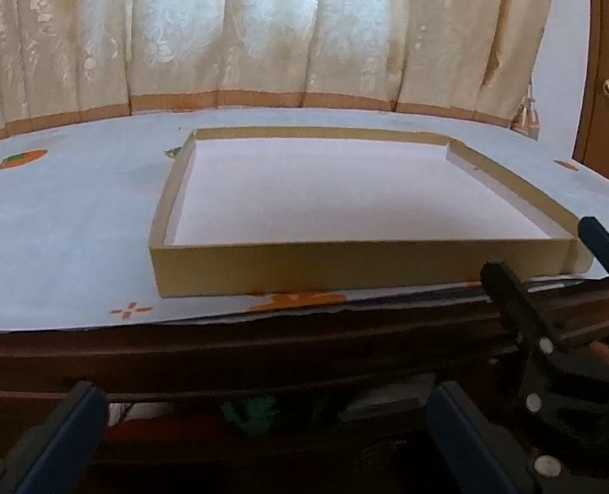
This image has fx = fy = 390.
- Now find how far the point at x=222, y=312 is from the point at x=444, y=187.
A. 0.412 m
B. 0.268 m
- B
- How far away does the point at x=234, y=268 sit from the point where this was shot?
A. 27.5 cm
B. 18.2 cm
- B
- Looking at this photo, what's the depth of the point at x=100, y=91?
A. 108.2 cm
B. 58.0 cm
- B
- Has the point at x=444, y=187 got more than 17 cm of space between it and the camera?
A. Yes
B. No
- A
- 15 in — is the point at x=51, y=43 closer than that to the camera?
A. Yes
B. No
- B
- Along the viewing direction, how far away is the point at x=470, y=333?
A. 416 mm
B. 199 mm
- B
